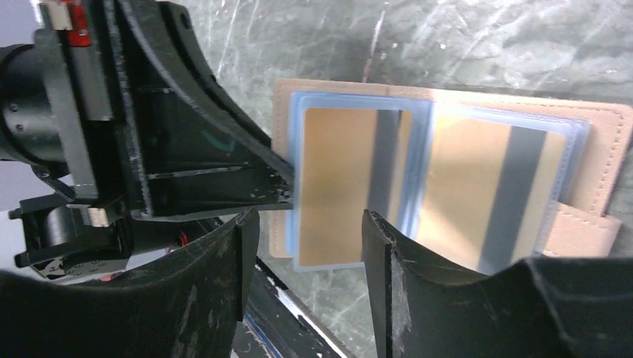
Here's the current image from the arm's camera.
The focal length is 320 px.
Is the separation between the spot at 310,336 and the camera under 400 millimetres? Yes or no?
yes
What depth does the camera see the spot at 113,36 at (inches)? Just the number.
5.0
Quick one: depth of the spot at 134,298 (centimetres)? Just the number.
5.2
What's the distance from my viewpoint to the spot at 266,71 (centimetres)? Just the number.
26.9
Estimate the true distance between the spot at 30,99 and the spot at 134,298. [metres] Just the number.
0.140
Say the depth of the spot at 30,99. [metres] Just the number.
0.138
